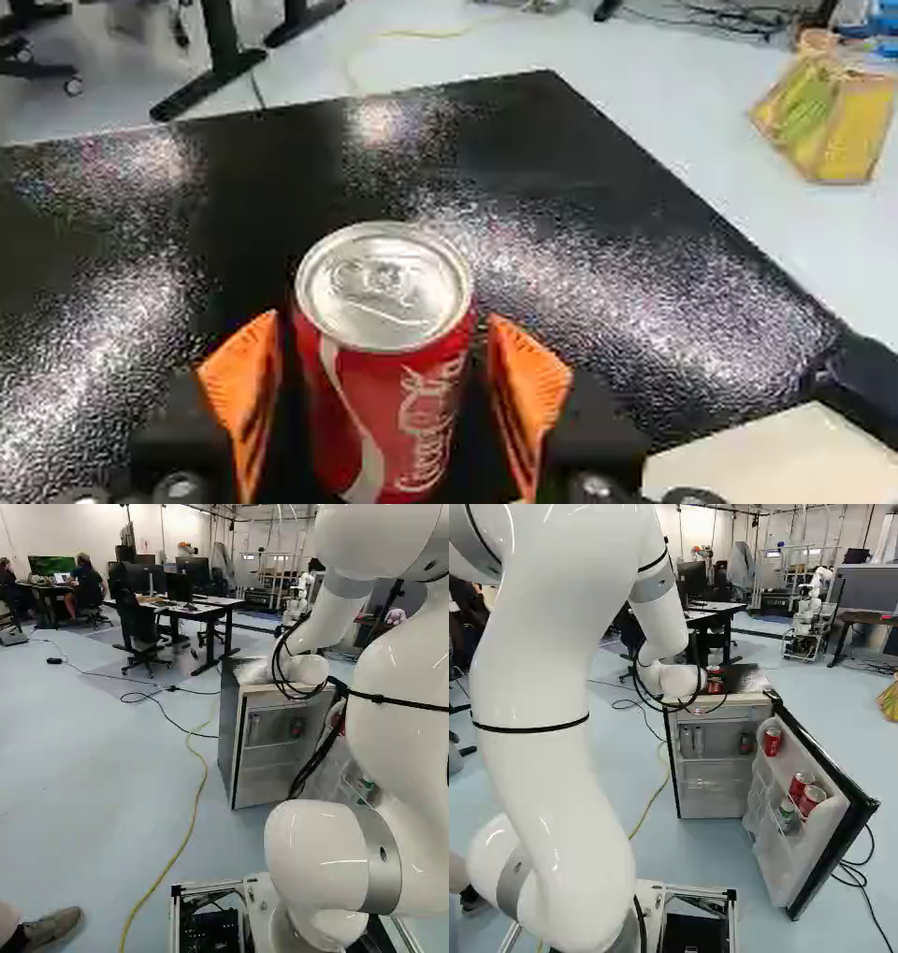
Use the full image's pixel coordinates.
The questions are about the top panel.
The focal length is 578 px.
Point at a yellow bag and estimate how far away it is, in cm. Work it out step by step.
Pixel: (828, 114)
Edges: (775, 85), (885, 142)
Size in the image = sqrt((885 - 775)^2 + (142 - 85)^2) = 124 px
True size: about 38.7 cm
Distance = focal length * true size / size in the image = 578 * 38.7 / 124 = 180.4 cm
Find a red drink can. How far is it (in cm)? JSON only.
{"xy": [385, 391], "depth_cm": 17.2}
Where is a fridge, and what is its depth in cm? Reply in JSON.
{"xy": [71, 359], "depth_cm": 27.4}
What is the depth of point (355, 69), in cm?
229.8
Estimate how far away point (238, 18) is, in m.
2.588
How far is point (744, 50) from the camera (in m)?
2.528
